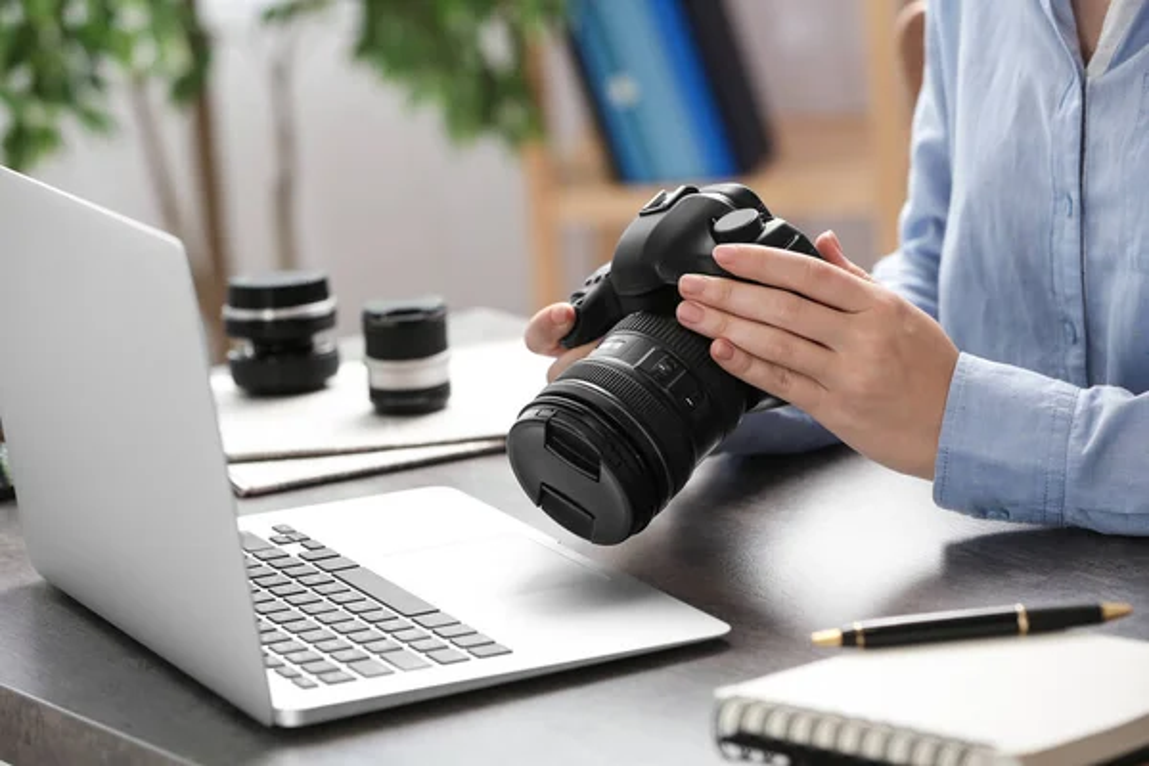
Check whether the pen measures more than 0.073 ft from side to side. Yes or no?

no

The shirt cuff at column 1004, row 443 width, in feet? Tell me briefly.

0.2 ft wide.

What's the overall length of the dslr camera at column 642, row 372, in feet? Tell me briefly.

0.6 ft, roughly.

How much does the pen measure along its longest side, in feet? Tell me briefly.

0.5 ft end to end.

